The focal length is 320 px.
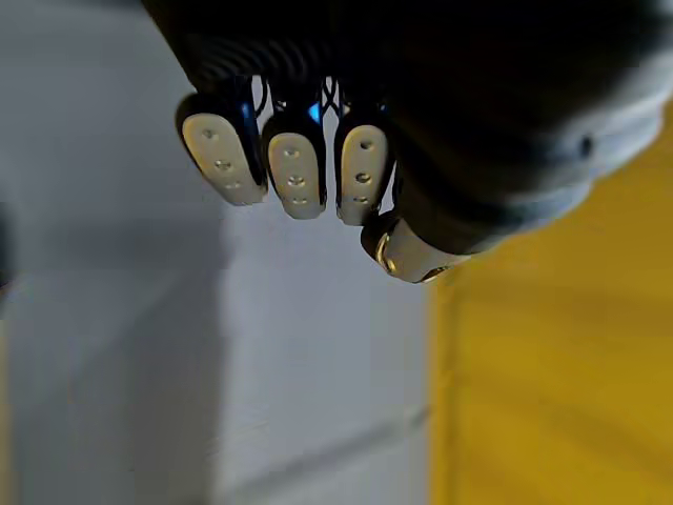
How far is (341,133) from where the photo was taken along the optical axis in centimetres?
9.2

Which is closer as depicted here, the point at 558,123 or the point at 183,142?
the point at 558,123

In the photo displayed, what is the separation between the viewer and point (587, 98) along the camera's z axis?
0.159 ft

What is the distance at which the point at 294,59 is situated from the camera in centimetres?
7.8

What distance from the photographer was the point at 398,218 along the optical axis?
0.322 feet

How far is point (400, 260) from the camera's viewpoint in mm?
108

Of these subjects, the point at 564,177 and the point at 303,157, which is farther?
the point at 303,157

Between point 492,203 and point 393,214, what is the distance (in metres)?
0.040

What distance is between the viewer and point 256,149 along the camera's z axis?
0.103m

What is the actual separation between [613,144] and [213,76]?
0.298 ft

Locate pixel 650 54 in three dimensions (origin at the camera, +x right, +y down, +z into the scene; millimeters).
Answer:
(44, -30, 45)

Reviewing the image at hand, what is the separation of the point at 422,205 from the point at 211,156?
0.225ft

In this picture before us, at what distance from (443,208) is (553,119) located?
28 millimetres

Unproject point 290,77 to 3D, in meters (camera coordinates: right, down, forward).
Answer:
(-0.015, -0.048, 0.082)

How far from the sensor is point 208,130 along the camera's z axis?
0.091 m

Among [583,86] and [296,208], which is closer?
[583,86]

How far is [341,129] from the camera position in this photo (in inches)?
3.60

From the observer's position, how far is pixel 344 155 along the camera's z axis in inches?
3.81

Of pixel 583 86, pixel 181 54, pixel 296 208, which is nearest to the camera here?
pixel 583 86

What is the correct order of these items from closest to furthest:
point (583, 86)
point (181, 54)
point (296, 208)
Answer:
1. point (583, 86)
2. point (181, 54)
3. point (296, 208)

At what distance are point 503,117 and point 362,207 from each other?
0.070m

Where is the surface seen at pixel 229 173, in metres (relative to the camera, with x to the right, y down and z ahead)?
(-0.040, -0.030, 0.108)

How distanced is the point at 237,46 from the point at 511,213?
0.245 feet
